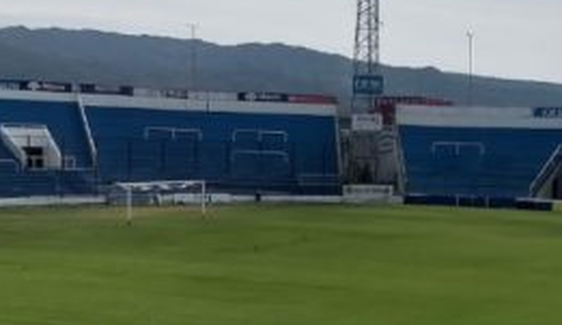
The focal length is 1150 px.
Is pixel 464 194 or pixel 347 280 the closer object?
pixel 347 280

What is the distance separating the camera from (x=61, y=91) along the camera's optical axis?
77.2 metres

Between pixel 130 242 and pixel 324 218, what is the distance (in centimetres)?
1717

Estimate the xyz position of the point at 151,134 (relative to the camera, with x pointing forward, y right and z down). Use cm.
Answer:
(7911, -869, -188)

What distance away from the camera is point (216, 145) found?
80.0 metres

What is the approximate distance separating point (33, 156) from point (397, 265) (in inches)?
1548

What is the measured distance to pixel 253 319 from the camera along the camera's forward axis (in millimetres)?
27031

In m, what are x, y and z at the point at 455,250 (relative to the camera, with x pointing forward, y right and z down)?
(44.59, 6.85, 3.47)

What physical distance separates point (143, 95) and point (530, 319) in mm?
55716

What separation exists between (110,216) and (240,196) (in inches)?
666

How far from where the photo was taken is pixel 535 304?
30152mm

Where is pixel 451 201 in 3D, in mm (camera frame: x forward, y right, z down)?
(75284, 11261, 2563)

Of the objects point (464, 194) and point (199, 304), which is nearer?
point (199, 304)

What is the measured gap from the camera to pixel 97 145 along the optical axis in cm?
7593

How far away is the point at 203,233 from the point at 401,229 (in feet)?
34.5

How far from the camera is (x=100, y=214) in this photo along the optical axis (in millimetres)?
59581

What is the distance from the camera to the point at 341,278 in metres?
35.0

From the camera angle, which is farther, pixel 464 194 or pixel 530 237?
pixel 464 194

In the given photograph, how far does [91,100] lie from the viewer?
3098 inches

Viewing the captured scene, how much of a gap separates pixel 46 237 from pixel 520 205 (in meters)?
35.8

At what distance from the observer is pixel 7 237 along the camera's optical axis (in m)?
46.7

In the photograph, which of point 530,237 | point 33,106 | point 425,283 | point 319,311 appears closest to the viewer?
point 319,311

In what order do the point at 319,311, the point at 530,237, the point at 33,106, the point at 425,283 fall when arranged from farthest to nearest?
1. the point at 33,106
2. the point at 530,237
3. the point at 425,283
4. the point at 319,311
